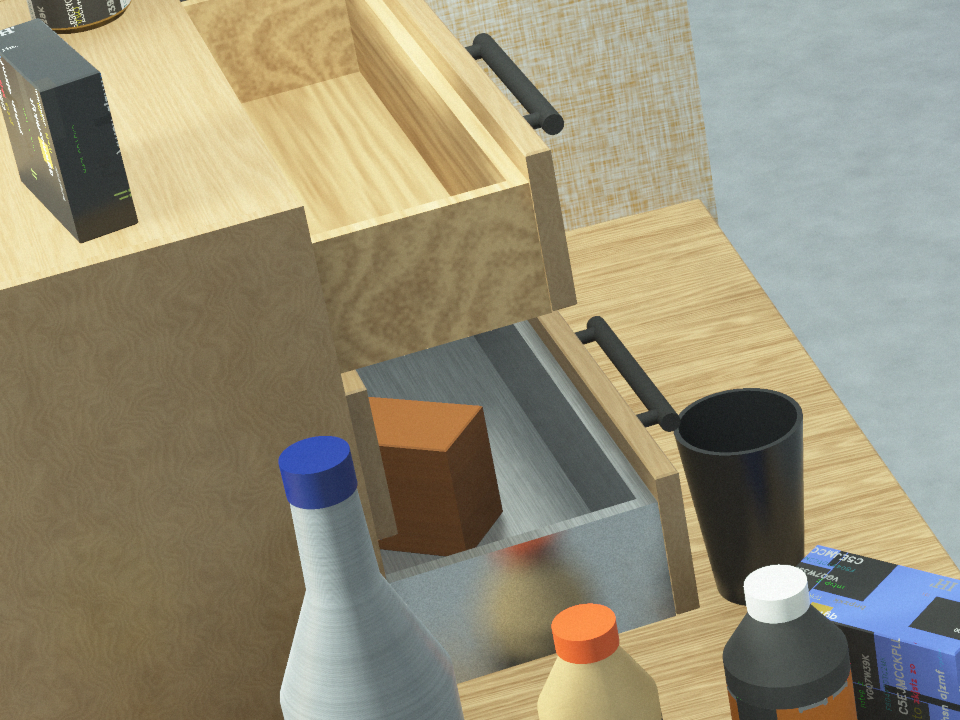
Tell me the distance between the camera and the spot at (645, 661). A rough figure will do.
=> 150cm
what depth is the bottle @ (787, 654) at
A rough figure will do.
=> 131cm
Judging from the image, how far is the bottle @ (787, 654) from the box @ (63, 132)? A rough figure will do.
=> 42cm
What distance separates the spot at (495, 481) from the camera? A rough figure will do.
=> 145cm
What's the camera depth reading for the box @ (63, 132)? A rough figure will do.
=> 118cm
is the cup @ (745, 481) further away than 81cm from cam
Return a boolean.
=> true
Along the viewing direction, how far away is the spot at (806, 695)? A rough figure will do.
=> 131cm
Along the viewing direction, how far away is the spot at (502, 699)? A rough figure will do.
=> 149cm
